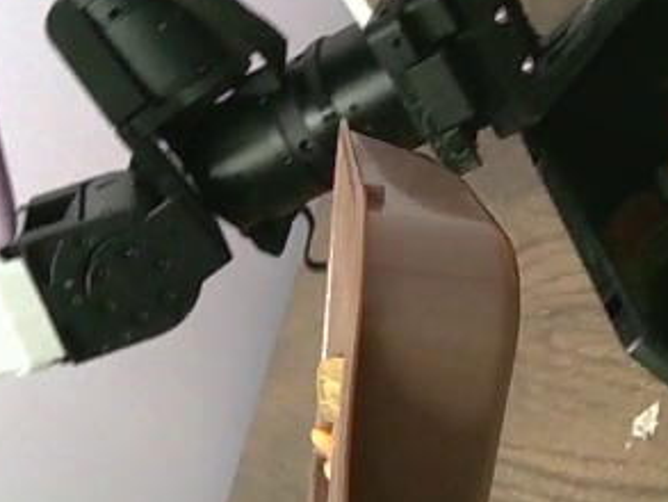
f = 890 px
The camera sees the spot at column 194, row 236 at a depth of 358 mm.
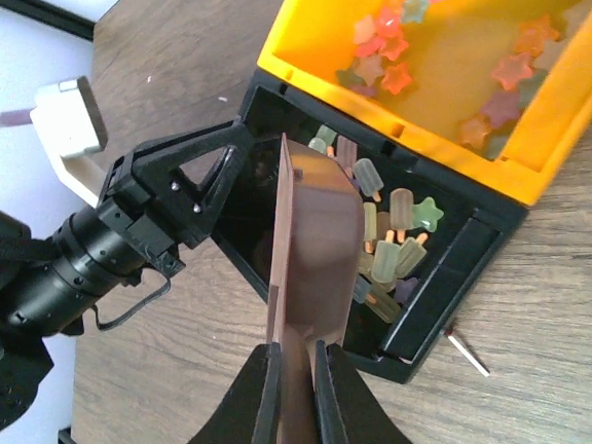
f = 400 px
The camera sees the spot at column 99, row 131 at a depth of 249 mm.
